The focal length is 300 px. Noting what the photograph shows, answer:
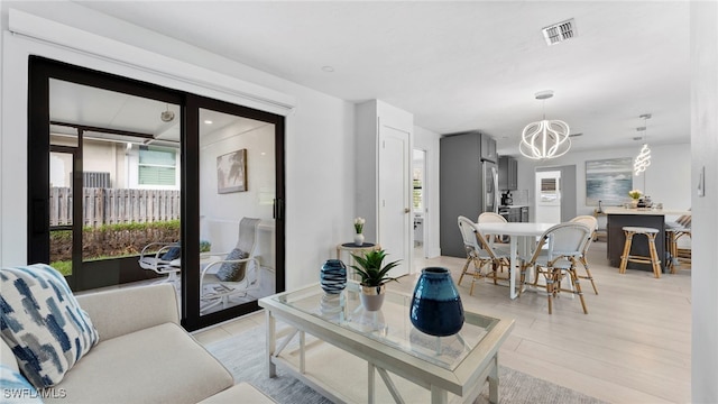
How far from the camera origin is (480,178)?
555 cm

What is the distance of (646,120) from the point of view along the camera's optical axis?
4.85m

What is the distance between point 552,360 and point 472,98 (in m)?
2.96

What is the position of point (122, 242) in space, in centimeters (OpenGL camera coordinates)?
(-184, -32, -231)

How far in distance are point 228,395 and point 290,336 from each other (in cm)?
73

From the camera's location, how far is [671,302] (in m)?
3.08

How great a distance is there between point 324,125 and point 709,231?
3187 mm

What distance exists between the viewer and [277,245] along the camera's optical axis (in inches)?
123

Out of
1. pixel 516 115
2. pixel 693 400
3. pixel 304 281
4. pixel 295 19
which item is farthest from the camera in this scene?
pixel 516 115

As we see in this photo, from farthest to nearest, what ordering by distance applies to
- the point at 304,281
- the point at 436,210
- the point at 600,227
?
1. the point at 600,227
2. the point at 436,210
3. the point at 304,281

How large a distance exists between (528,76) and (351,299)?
9.47ft

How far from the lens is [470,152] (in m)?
5.63

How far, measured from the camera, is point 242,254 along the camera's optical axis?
2.90 m

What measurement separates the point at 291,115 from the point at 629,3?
9.12 ft

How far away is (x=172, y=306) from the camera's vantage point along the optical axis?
1.61 metres

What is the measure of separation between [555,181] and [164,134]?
9.33 m

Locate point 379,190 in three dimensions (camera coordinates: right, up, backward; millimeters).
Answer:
(268, 152, -3834)

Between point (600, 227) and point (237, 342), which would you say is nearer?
point (237, 342)

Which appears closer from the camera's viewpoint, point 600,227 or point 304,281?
point 304,281

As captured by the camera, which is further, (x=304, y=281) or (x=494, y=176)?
(x=494, y=176)

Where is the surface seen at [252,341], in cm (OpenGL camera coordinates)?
(-81, -107, -227)

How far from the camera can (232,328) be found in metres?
2.54

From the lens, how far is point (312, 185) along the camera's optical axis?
11.1ft
